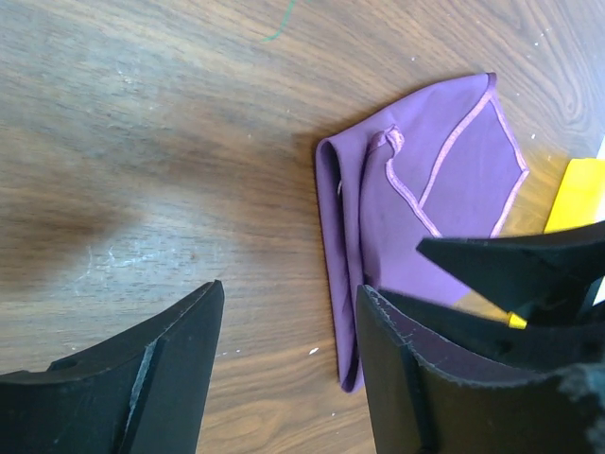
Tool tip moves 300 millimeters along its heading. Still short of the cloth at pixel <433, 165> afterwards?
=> No
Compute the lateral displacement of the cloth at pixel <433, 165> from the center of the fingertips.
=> Right 0.120 meters
